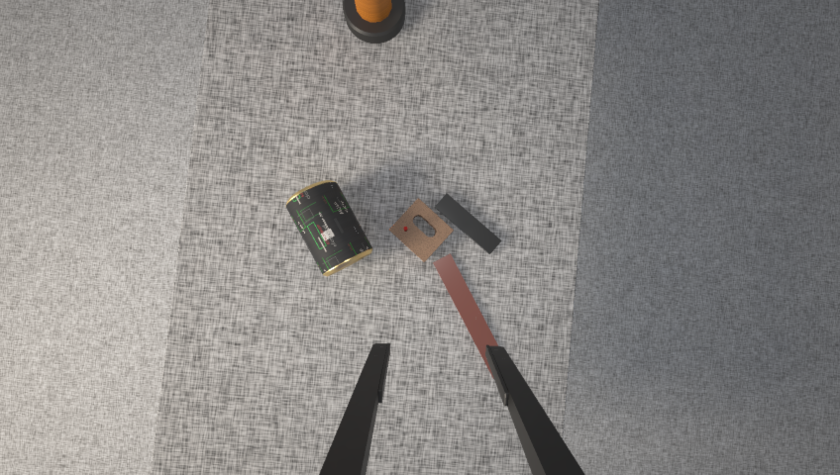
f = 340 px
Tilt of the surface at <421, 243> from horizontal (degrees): 0
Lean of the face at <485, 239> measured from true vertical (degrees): 90
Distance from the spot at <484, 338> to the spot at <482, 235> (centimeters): 15.0
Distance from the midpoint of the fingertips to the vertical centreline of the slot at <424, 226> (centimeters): 7.6
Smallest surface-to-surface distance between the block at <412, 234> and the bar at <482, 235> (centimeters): 0.8
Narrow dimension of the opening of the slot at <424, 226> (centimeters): 1.6
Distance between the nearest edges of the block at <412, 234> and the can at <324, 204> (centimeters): 3.2
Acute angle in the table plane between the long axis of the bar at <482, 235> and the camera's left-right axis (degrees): 41
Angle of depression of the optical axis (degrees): 87
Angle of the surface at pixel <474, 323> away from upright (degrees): 90
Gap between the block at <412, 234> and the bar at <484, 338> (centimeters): 1.0
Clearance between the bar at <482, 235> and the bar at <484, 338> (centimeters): 3.6
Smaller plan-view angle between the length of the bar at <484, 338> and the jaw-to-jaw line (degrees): 61
